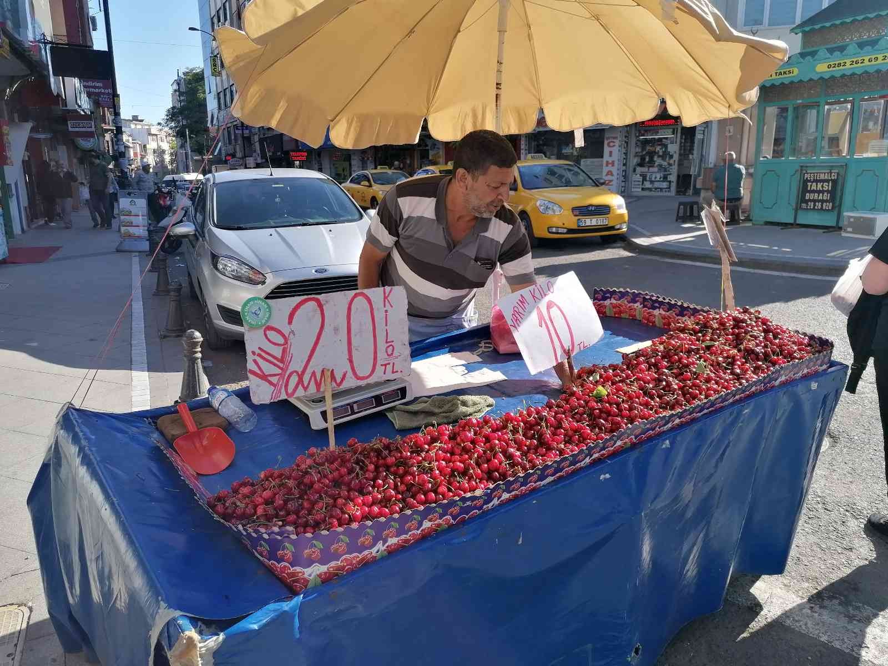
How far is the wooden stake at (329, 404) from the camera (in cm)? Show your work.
Edges: (326, 368), (332, 449)
True size ~ 27.3 cm
Size in pixels = sqrt((332 - 326)**2 + (449 - 368)**2) = 81 px
Focal length ~ 640 px
Depth = focal length * true size / size in pixels = 640 * 27.3 / 81 = 215.7 cm
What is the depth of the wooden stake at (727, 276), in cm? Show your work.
Edges: (725, 250), (729, 311)
True size ~ 32.6 cm
Size in pixels = sqrt((729 - 725)**2 + (311 - 250)**2) = 61 px
Depth = focal length * true size / size in pixels = 640 * 32.6 / 61 = 342.0 cm
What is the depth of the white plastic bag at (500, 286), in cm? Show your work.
Edges: (497, 267), (494, 306)
True size ~ 24.1 cm
Size in pixels = sqrt((497 - 494)**2 + (306 - 267)**2) = 39 px
Depth = focal length * true size / size in pixels = 640 * 24.1 / 39 = 395.5 cm
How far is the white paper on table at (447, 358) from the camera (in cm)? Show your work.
Edges: (412, 363), (479, 357)
True size ~ 32.6 cm
Size in pixels = sqrt((479 - 412)**2 + (363 - 357)**2) = 67 px
Depth = focal length * true size / size in pixels = 640 * 32.6 / 67 = 311.4 cm
